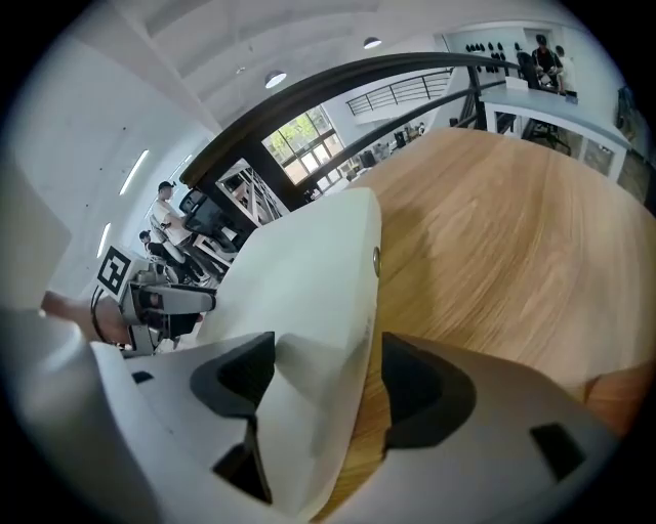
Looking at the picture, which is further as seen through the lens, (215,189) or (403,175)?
(215,189)

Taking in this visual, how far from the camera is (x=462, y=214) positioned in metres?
0.153

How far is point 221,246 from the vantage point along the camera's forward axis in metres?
1.566

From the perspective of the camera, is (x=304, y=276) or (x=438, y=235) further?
(x=438, y=235)

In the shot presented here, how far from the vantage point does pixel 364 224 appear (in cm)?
12.4

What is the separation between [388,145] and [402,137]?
101.3 cm

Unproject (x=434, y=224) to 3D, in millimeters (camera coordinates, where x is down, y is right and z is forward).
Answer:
(-42, 129, 165)

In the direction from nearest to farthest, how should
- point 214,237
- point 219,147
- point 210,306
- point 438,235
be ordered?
1. point 438,235
2. point 210,306
3. point 219,147
4. point 214,237

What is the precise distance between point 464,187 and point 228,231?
6.037 ft

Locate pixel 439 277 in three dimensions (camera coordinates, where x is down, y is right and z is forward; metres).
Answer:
(0.018, 0.106, 0.128)

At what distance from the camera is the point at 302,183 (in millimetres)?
424

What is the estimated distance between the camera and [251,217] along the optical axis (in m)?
0.417

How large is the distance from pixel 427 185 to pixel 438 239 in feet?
0.389

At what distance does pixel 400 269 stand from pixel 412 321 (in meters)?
0.056

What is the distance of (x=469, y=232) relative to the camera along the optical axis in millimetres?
137

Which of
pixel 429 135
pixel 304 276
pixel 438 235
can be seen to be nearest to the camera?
pixel 304 276

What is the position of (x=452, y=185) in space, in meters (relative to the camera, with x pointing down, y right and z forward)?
(-0.111, 0.189, 0.184)

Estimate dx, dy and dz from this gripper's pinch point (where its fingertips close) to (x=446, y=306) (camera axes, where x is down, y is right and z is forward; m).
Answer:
(-0.012, 0.109, 0.005)

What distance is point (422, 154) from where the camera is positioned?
27.1cm

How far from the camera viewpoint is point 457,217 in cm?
15.5

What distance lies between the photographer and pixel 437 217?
169mm

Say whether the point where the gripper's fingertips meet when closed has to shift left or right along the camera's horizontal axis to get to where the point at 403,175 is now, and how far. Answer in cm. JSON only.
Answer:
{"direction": "right", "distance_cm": 15.1}

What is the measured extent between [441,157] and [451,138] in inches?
4.47

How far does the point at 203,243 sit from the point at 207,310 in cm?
223.4

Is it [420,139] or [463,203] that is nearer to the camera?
[463,203]

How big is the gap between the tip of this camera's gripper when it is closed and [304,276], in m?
0.045
